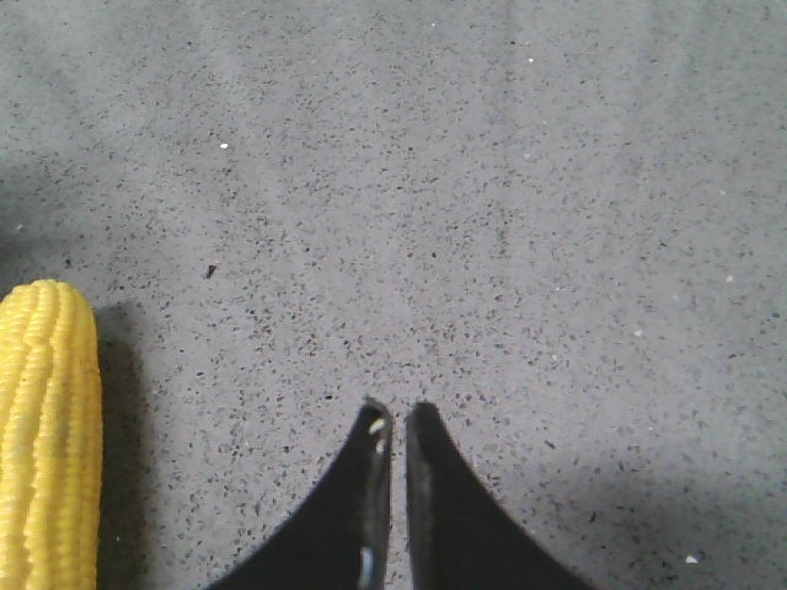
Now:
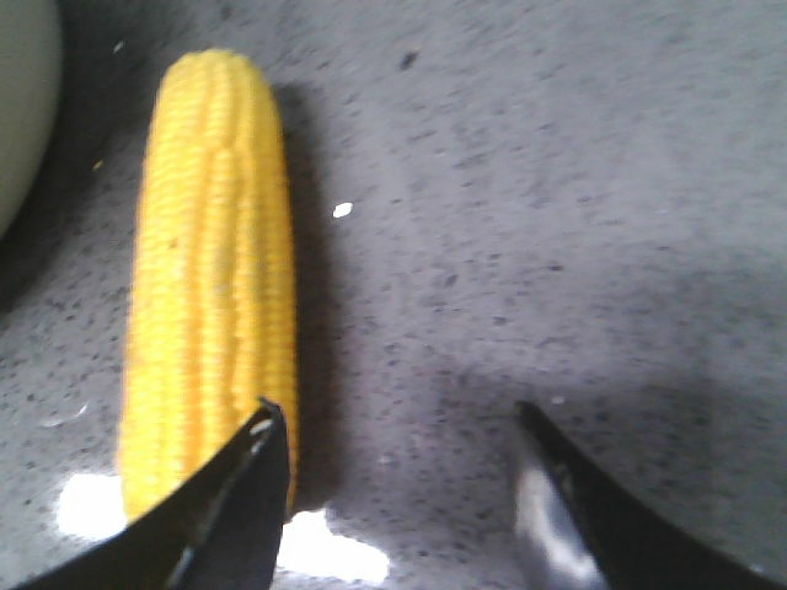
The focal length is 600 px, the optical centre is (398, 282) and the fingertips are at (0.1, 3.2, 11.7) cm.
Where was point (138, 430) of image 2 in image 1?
out of view
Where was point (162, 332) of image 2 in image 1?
out of view
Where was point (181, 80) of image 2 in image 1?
[10, 303]
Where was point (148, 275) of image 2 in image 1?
out of view
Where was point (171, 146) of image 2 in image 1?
out of view
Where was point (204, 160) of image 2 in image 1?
[20, 355]
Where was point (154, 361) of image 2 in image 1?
out of view
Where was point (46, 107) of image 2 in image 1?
out of view
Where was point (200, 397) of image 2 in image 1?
out of view
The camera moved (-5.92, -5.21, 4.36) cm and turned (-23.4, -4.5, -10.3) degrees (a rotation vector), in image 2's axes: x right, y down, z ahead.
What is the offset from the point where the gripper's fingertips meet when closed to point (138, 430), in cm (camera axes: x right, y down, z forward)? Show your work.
Same point in image 1: out of view, so can't triangulate
Depth ≈ 15.6 cm
Right of the camera = (x - centre x) · depth / focal length = (138 - 398) · 15.6 / 600 = -6.8 cm
Down from the camera = (y - centre y) · depth / focal length = (430 - 282) · 15.6 / 600 = 3.8 cm
From the fingertips = (right, down, depth) - fingertips = (-6.8, 3.8, 15.6) - (0.1, 3.2, 11.7) = (-6.9, 0.6, 3.9) cm
Between the fingers? no
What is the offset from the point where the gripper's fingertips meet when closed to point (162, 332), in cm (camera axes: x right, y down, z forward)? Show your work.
Same point in image 1: out of view, so can't triangulate
Depth ≈ 16.0 cm
Right of the camera = (x - centre x) · depth / focal length = (162 - 398) · 16.0 / 600 = -6.3 cm
Down from the camera = (y - centre y) · depth / focal length = (332 - 282) · 16.0 / 600 = 1.3 cm
From the fingertips = (right, down, depth) - fingertips = (-6.3, 1.3, 16.0) - (0.1, 3.2, 11.7) = (-6.4, -1.9, 4.3) cm
Between the fingers? no
